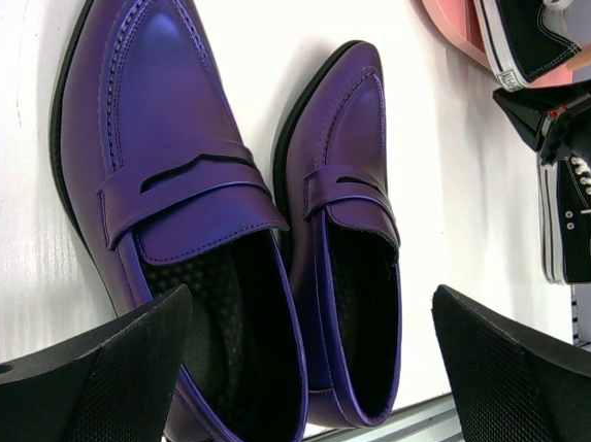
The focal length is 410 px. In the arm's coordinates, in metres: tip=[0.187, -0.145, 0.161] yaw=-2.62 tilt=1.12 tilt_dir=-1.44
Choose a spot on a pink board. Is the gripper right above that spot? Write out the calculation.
Pink board: at (454, 18)
Spot straight below the gripper: (173, 296)
Gap right in the picture ≈ 0.286 m
Gap up in the picture ≈ 0.307 m
Picture right, in the arm's axes = (cos(yaw), sin(yaw)) = (cos(-2.62), sin(-2.62)) = (-0.867, -0.498)
Picture up, in the arm's axes = (-sin(yaw), cos(yaw)) = (0.498, -0.867)
Move = gap right × picture right + gap up × picture up = 0.286 × (-0.867, -0.498) + 0.307 × (0.498, -0.867) = (-0.095, -0.409) m
New position = tip + move = (0.187, -0.145) + (-0.095, -0.409) = (0.092, -0.554) m
Length of the move = √((-0.095)² + (-0.409)²) = 0.420 m
Lined up (within 0.02 m)? 0.420 ≥ 0.02, so no
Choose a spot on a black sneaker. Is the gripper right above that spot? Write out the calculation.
Black sneaker: at (527, 41)
Spot straight below the gripper: (173, 296)
Gap right in the picture ≈ 0.343 m
Gap up in the picture ≈ 0.274 m
Picture right, in the arm's axes = (cos(yaw), sin(yaw)) = (cos(-2.62), sin(-2.62)) = (-0.867, -0.498)
Picture up, in the arm's axes = (-sin(yaw), cos(yaw)) = (0.498, -0.867)
Move = gap right × picture right + gap up × picture up = 0.343 × (-0.867, -0.498) + 0.274 × (0.498, -0.867) = (-0.161, -0.408) m
New position = tip + move = (0.187, -0.145) + (-0.161, -0.408) = (0.026, -0.553) m
Length of the move = √((-0.161)² + (-0.408)²) = 0.439 m
Lined up (within 0.02 m)? 0.439 ≥ 0.02, so no
